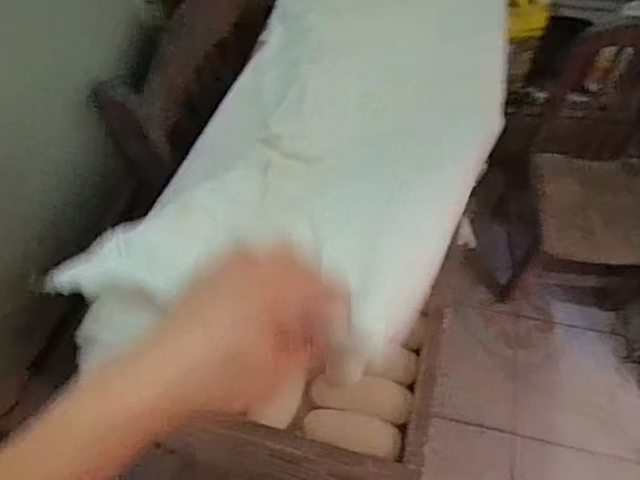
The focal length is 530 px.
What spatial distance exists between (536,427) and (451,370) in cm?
22.5

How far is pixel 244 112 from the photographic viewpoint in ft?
2.225

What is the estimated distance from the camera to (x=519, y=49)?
131.6 centimetres

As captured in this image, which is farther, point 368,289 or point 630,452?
point 630,452

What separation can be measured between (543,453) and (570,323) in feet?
1.128

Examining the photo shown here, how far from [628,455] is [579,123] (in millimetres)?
762

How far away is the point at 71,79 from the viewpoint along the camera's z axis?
0.526 meters

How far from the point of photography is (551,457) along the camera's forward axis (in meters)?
1.215

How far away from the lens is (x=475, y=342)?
4.293 ft

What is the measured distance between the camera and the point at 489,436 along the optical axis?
3.964 feet

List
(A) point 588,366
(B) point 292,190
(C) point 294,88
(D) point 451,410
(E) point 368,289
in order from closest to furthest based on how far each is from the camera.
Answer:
(E) point 368,289 → (B) point 292,190 → (C) point 294,88 → (D) point 451,410 → (A) point 588,366

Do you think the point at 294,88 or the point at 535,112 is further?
the point at 535,112

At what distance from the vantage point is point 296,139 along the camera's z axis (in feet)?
2.063

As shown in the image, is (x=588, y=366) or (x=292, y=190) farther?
(x=588, y=366)

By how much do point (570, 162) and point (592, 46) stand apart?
0.259 meters

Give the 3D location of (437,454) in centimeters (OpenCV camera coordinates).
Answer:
(25.2, 46.2, 116.5)

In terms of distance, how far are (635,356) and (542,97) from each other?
0.664 meters

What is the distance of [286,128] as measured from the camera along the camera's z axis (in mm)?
646

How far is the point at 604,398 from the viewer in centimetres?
129.3

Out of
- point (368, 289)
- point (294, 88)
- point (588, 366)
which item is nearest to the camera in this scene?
point (368, 289)

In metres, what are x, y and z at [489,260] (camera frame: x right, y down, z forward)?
(0.433, 0.051, 1.393)

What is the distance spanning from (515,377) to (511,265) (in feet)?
0.955

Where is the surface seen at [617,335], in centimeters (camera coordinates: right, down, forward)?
(73.5, 23.6, 136.0)
